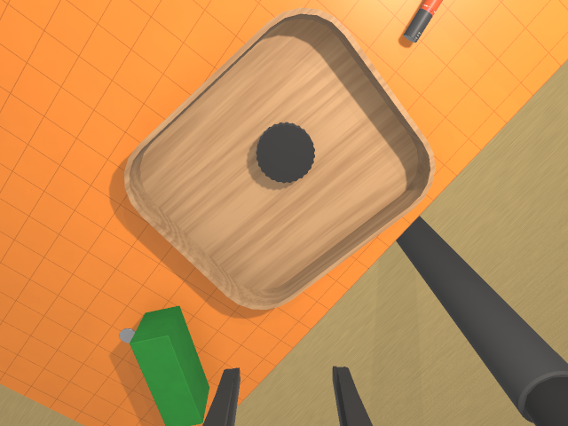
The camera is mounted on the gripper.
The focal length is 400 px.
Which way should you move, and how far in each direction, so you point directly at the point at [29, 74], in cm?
24.1cm left, 7.6cm up
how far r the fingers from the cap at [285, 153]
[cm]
approximately 29.7cm
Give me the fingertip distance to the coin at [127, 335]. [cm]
approximately 42.7cm
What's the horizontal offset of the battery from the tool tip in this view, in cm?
12.6cm right
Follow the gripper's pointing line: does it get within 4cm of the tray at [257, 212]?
no
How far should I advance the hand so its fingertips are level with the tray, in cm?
approximately 31.5cm
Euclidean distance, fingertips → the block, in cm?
approximately 36.3cm
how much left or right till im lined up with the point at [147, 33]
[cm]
12.5cm left
